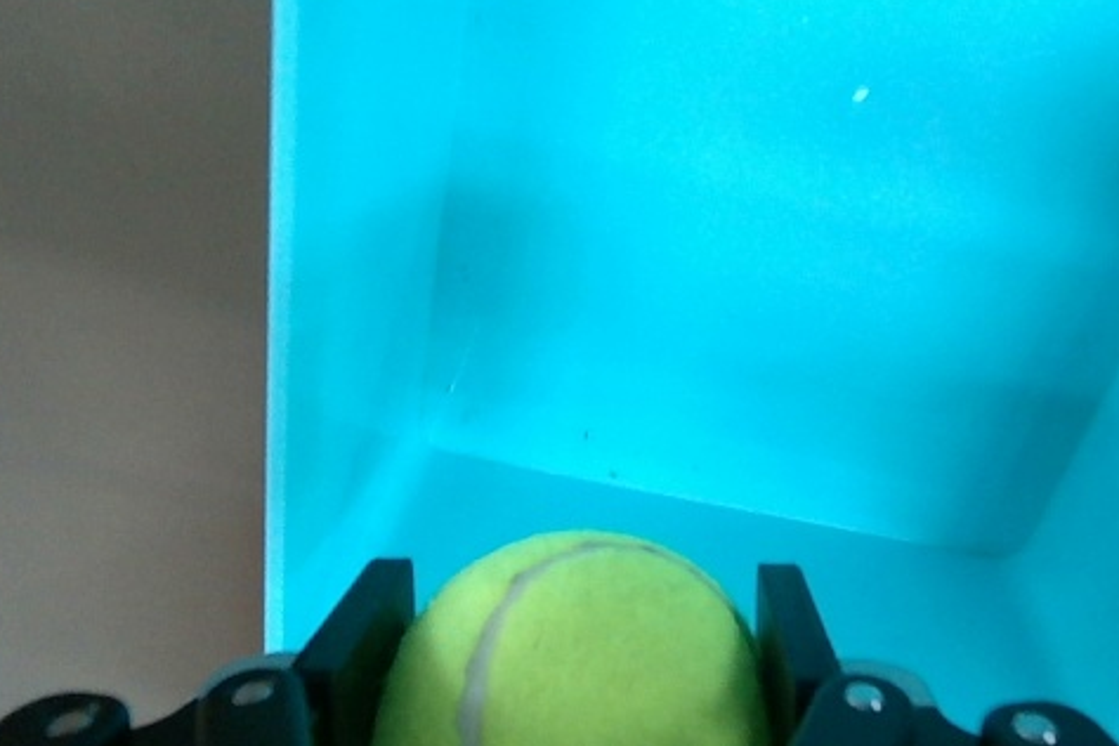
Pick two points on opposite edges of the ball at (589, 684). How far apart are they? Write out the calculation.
Real size ≈ 5.5 cm
Endpoints: (388, 684), (761, 684)
Size in pixels = 761 - 388 = 373 px
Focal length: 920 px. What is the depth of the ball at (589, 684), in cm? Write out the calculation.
Depth = focal length · real size / size in pixels = 920 · 5.5 / 373 = 13.6 cm
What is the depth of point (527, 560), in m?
0.143
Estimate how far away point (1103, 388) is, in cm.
29.5
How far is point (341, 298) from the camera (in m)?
0.209
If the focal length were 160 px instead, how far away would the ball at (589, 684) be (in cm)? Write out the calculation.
Depth = focal length · real size / size in pixels = 160 · 5.5 / 373 = 2.4 cm
